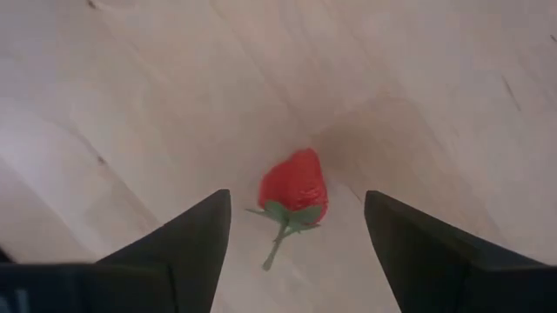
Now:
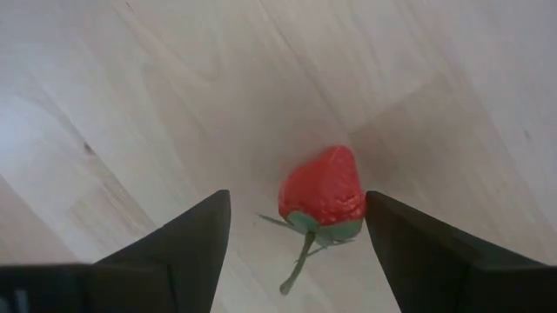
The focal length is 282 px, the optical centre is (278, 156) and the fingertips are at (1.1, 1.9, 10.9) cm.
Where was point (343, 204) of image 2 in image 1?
[305, 191]
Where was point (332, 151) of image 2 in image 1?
[300, 153]
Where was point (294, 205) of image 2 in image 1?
[270, 197]
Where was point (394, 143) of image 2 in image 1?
[349, 144]
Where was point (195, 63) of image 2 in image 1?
[185, 86]
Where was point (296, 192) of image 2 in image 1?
[272, 187]
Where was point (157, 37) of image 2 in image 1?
[154, 67]
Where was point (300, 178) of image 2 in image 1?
[275, 176]
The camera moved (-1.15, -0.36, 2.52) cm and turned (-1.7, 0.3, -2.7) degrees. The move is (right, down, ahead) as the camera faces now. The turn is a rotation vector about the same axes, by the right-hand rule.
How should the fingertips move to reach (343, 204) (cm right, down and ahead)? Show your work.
Match in image 1: (305, 191)
Lens distortion: small
Without the rotation = (305, 191) rotated by (1.7, -0.3, 2.7) degrees = (302, 184)
Shift in x = 302 - 343 = -41 px
Pixels from centre = 302 - 278 = 24 px
Depth = (focal length * move right - pixels from centre * move ahead) / shift = (282 * (-1.15) - 24 * 2.52) / (-41) = (-324.3 - 60.48) / (-41) = -384.78 / (-41) = 9.4 cm
Right of the camera = (x - centre x) * depth / focal length = (343 - 278) * 9.4 / 282 = 2.2 cm
Down from the camera = (y - centre y) * depth / focal length = (204 - 156) * 9.4 / 282 = 1.6 cm
From the fingertips = (right, down, depth) - fingertips = (2.2, 1.6, 9.4) - (1.1, 1.9, 10.9) = (1.1, -0.3, -1.5) cm
Between the fingers? yes
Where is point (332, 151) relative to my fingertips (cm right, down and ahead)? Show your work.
Match in image 1: (300, 153)
Lens distortion: small
Without the rotation = (300, 153) rotated by (1.7, -0.3, 2.7) degrees = (299, 146)
Shift in x = 299 - 332 = -33 px
Pixels from centre = 299 - 278 = 21 px
Depth = (focal length * move right - pixels from centre * move ahead) / shift = (282 * (-1.15) - 21 * 2.52) / (-33) = (-324.3 - 52.92) / (-33) = -377.22 / (-33) = 11.4 cm
Right of the camera = (x - centre x) * depth / focal length = (332 - 278) * 11.4 / 282 = 2.2 cm
Down from the camera = (y - centre y) * depth / focal length = (151 - 156) * 11.4 / 282 = -0.2 cm
From the fingertips = (right, down, depth) - fingertips = (2.2, -0.2, 11.4) - (1.1, 1.9, 10.9) = (1.1, -2.1, 0.5) cm
Between the fingers? maybe
